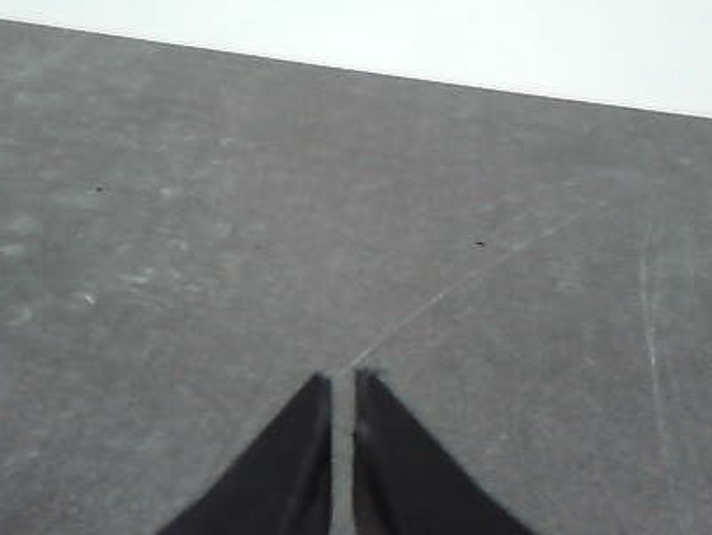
Which is the closer of the two, the spot at pixel [52, 512] or the spot at pixel [601, 77]?

the spot at pixel [52, 512]

Tell me how far into the scene the spot at pixel [333, 22] sits, measured from the camera. In centimeters, please.

70.0 cm

What margin of depth does the spot at pixel [487, 183] have over the spot at pixel [657, 493]? In centimeters, please.

22.6 cm

Taking 58 cm as the threshold, is the spot at pixel [424, 383] beyond it from the camera? Yes or no?

no

What depth does the camera see the spot at pixel [160, 495] at? In centimeters, please.

28.7 cm

How distant is the spot at pixel [487, 183] from the spot at pixel [333, 22]? In centimeters, please.

24.8 cm

